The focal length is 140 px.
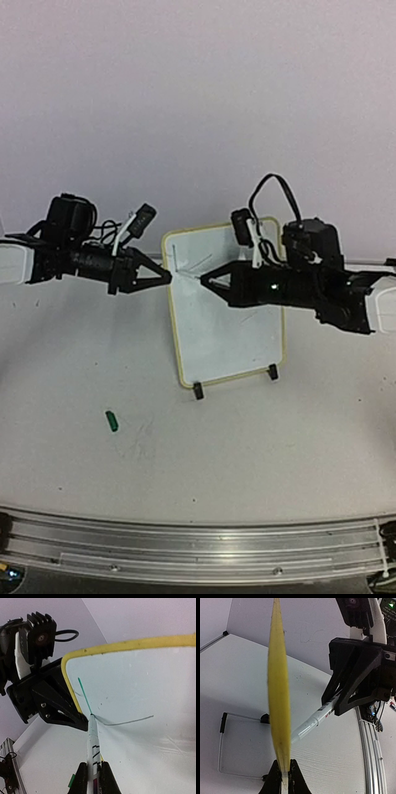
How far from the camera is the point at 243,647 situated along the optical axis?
1.901 feet

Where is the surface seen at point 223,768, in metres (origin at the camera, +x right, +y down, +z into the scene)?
(-0.156, 0.158, 0.240)

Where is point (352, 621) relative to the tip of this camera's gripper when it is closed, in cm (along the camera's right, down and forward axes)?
(6.7, -12.8, 3.1)

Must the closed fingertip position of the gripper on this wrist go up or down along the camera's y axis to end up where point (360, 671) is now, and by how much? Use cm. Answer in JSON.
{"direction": "up", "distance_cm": 7.4}

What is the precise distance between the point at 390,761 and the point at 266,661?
683mm

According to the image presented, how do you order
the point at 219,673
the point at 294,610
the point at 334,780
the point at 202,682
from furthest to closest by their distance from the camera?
the point at 294,610 → the point at 219,673 → the point at 202,682 → the point at 334,780

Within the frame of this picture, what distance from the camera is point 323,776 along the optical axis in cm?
32.4

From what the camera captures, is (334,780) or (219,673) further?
(219,673)

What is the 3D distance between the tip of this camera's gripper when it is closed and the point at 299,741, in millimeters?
289

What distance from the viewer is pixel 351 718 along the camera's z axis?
1.783 ft

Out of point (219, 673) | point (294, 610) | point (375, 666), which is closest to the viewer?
point (375, 666)

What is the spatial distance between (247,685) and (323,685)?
0.338 m

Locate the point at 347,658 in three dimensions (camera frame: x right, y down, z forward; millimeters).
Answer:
(56, -42, 146)

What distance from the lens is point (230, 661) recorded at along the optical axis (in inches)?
18.79

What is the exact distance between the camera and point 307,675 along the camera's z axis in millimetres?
626

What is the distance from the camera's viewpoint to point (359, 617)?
0.389 feet

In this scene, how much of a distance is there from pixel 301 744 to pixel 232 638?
1.931ft

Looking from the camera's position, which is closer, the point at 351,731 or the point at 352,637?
the point at 352,637

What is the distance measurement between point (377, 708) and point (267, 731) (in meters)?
0.581

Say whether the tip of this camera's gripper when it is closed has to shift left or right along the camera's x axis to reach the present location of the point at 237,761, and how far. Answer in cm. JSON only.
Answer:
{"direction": "left", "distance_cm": 12.5}

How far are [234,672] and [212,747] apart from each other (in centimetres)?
28.0

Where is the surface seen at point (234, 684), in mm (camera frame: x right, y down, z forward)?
(-203, -37, 413)

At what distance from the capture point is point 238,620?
61.8cm

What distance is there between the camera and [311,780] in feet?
0.999

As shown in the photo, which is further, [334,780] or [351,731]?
[351,731]

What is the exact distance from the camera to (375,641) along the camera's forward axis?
14.6 cm

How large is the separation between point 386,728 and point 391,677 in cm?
59.4
